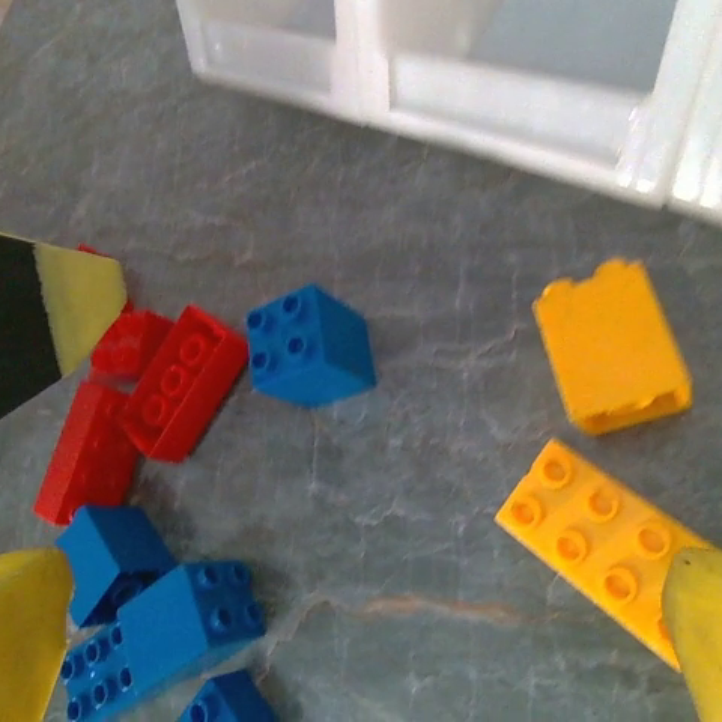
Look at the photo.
<question>Which direction, left or right, should a viewer glance to move from the blue brick at (199, 615) over to the orange lego at (582, 522) in this picture?
Options: right | left</question>
<answer>right</answer>
<question>If the orange lego at (582, 522) were pushed a little toward the right edge of the frame, would it get farther from the centre?
Options: yes | no</question>
<answer>yes</answer>
<question>If objects were handed over in order from the top of the image to the bottom, which of the blue brick at (199, 615) or the blue lego at (309, 342) would be handed over first?
Options: the blue brick | the blue lego</question>
<answer>the blue lego</answer>
<question>Measured horizontally, which side edge of the photo is a shorter distance from the blue brick at (199, 615): right or left?
Options: right | left</question>
<answer>left</answer>
